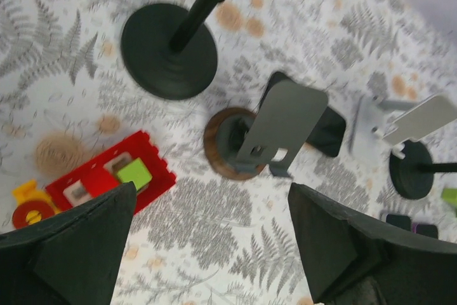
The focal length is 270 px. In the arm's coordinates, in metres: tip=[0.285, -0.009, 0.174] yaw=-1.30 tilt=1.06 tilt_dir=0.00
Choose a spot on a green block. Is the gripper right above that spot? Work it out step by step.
Green block: pixel (134, 173)
Spot straight below the gripper: (154, 189)
Error right in the picture: about -0.021 m
Error up in the picture: about 0.015 m
Picture right, in the arm's axes = (cos(yaw), sin(yaw)) = (cos(-1.30), sin(-1.30)) = (0.267, -0.964)
Picture up, in the arm's axes = (-sin(yaw), cos(yaw)) = (0.964, 0.267)
Move = error right * picture right + error up * picture up = -0.021 * (0.267, -0.964) + 0.015 * (0.964, 0.267) = (0.009, 0.024) m
New position = tip + move = (0.285, -0.009) + (0.009, 0.024) = (0.294, 0.015) m
Distance to move = sqrt(0.009^2 + 0.024^2) = 0.026 m
Lined up (within 0.02 m)? 0.026 >= 0.02, so no
